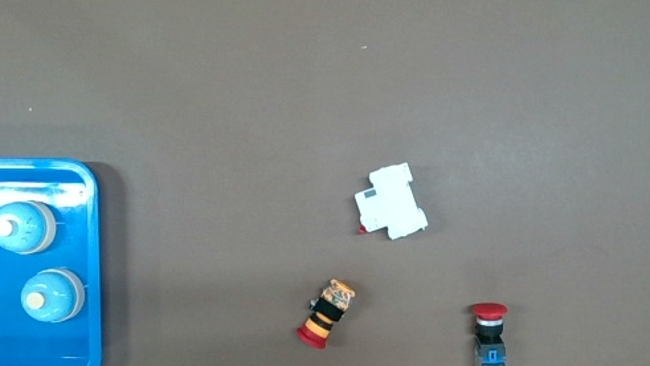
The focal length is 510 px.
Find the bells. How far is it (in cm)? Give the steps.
Position in the image: (21, 230)
Edges: (23, 202), (23, 253)
Size in pixels = 253 - 202 = 51 px
Actual size ~ 6.0 cm
Depth = focal length * actual size / size in pixels = 510 * 6.0 / 51 = 60.0 cm
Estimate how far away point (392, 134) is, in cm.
59.0
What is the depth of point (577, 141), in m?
0.581
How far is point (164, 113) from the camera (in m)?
0.600
